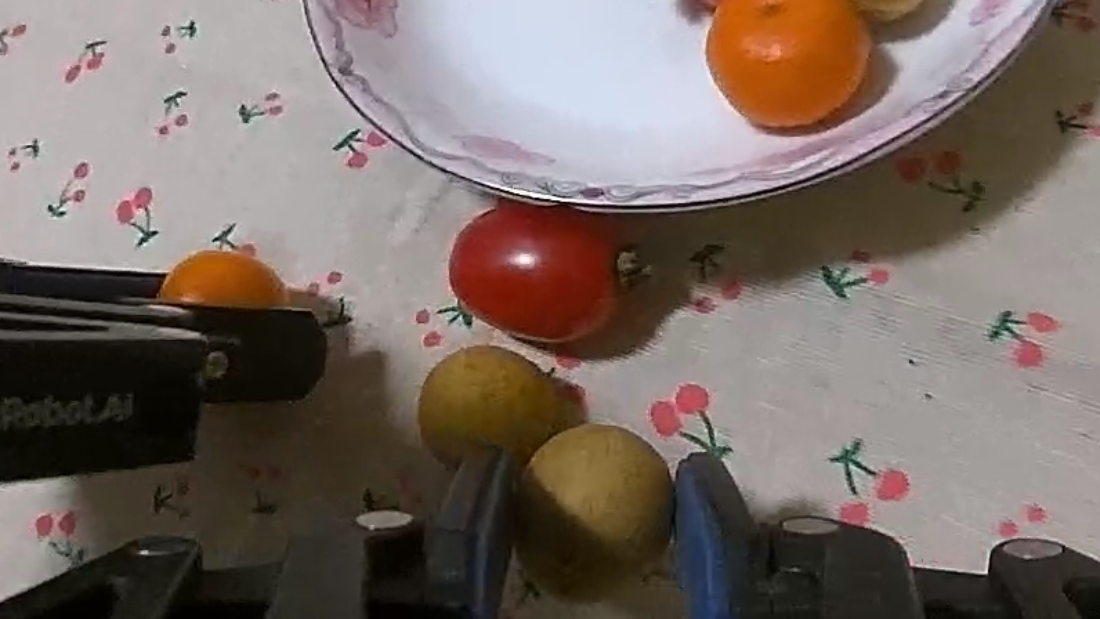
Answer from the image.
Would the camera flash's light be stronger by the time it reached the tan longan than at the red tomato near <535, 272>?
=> Yes
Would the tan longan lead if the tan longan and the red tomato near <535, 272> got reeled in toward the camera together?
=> Yes
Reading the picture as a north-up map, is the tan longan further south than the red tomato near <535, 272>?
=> Yes
